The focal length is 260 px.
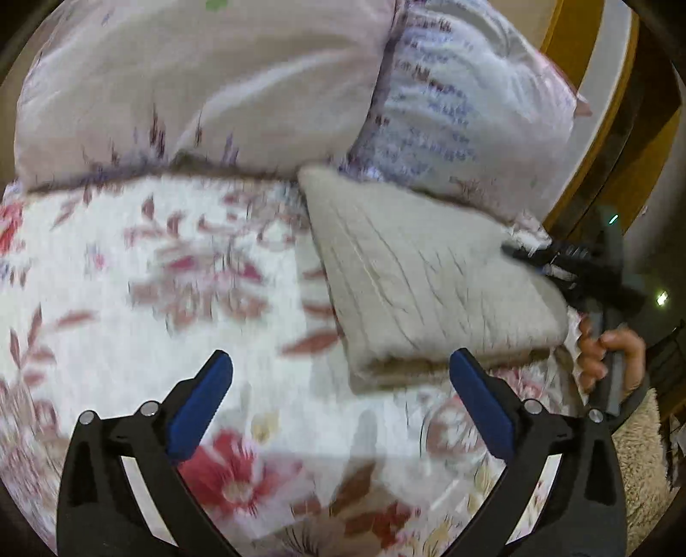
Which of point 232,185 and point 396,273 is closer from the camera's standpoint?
point 396,273

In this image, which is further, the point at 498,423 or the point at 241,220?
the point at 241,220

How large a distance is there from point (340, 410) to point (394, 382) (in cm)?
4.3

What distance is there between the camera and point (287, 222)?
24.2 centimetres

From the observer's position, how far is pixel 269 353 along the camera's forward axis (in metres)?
0.155

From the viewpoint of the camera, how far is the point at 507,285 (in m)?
0.211

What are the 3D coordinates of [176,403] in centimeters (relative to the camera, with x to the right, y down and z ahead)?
(-5.5, 4.0, 6.7)

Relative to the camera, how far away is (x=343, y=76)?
0.680 feet

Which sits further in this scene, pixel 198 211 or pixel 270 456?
pixel 198 211

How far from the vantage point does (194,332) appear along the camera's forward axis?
5.79 inches

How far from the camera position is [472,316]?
17.4cm

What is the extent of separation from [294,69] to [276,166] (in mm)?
110

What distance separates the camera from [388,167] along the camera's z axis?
324 millimetres

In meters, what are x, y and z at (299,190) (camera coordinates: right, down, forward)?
(-0.048, -0.103, 0.280)

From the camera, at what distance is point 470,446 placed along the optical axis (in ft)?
0.472

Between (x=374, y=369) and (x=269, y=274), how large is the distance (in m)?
0.108

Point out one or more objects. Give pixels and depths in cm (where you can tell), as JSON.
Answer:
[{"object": "cream cable-knit sweater", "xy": [420, 282]}, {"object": "bed", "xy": [129, 278], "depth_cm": 15.3}]

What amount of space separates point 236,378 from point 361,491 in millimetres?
97
